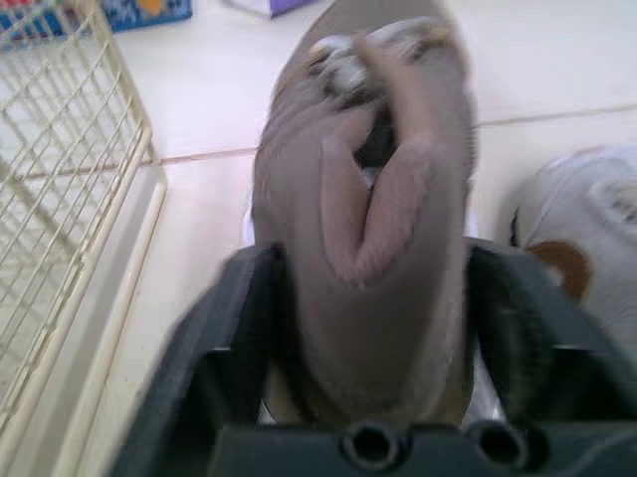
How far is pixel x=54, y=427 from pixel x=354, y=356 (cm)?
Roughly 13.0 cm.
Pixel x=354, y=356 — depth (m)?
0.066 m.
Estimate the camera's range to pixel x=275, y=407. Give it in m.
I'd say 0.081 m.
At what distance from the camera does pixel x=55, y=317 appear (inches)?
That's 6.1 in.
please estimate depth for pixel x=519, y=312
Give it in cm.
About 6.7 cm from the camera.
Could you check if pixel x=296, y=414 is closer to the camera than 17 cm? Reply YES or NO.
YES.
